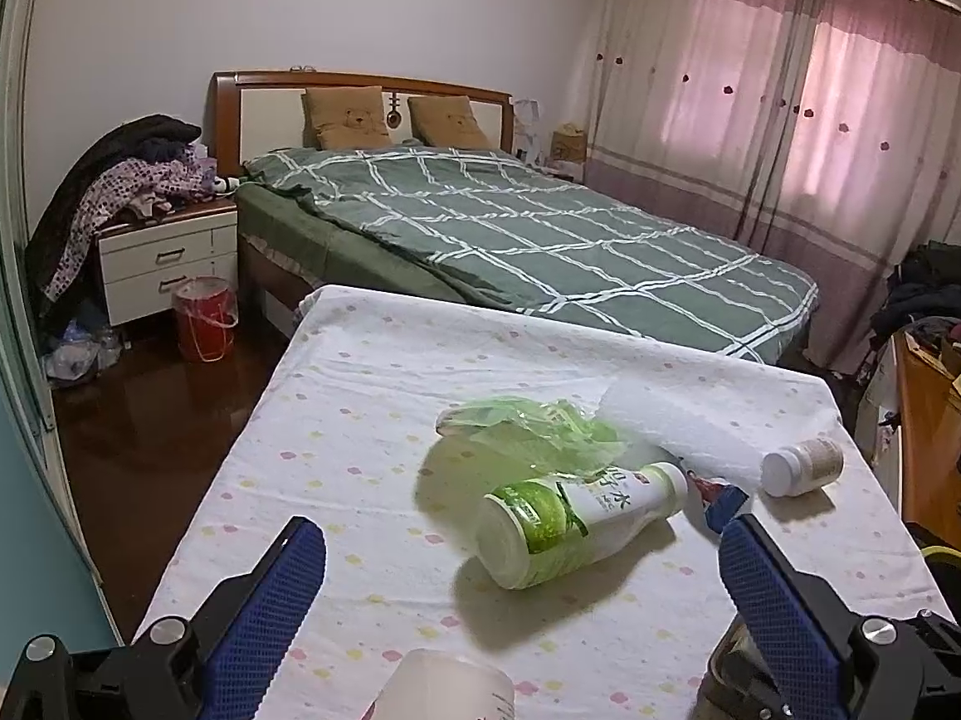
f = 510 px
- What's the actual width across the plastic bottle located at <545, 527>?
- I'd estimate 5 cm.
